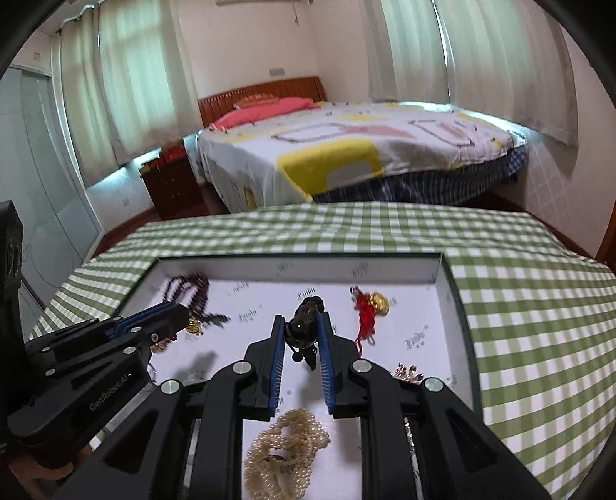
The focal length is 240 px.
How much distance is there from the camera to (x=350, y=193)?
455 millimetres

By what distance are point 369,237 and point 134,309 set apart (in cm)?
29.7

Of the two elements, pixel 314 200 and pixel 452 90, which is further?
pixel 452 90

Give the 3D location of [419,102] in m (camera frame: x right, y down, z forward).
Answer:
(0.842, -1.141, 1.204)

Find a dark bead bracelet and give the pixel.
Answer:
(302, 327)

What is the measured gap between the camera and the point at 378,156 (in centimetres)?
43.3

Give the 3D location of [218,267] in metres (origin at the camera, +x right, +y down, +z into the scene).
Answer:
(-0.092, 0.003, 0.254)

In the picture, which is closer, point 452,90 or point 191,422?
point 191,422

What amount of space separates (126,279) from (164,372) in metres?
0.227

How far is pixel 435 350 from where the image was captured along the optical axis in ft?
0.500

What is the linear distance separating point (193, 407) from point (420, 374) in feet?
0.488

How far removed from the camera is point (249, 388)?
0.232ft

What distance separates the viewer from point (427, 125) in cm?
65.3

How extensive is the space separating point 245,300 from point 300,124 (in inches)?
29.20

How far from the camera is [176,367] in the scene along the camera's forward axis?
0.181 metres

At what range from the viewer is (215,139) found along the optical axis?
112.2 centimetres

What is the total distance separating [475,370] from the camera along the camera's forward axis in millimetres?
103

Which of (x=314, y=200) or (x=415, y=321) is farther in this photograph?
(x=314, y=200)
